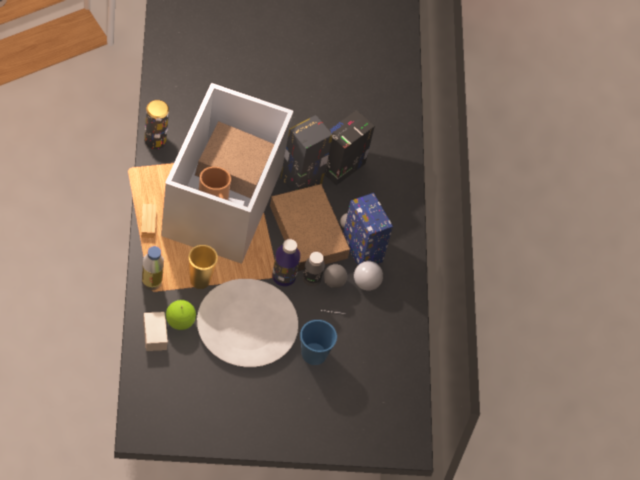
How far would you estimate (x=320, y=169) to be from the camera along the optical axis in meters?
4.398

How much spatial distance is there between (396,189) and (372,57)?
0.399m

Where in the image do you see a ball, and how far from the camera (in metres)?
[335,276], 4.272 metres

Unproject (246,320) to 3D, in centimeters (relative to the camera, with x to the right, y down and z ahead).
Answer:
(-16.7, 18.2, 423.6)

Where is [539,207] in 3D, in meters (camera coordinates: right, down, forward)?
(0.664, -0.098, 5.654)

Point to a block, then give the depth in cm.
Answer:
(148, 221), 432.3 cm

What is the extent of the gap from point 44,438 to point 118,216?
74.6 cm

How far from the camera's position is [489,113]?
5.823m

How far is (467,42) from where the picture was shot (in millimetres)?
5965

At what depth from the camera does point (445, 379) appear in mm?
4173

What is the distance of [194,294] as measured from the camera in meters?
4.261

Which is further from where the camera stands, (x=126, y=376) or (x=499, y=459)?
(x=499, y=459)

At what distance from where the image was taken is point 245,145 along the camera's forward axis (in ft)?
14.280

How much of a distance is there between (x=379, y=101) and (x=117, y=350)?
44.74 inches

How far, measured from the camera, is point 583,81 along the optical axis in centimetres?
593.6

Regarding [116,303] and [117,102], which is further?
[117,102]

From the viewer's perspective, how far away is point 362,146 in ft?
14.485

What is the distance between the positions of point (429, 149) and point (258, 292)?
650mm

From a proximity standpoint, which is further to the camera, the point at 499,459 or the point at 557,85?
the point at 557,85
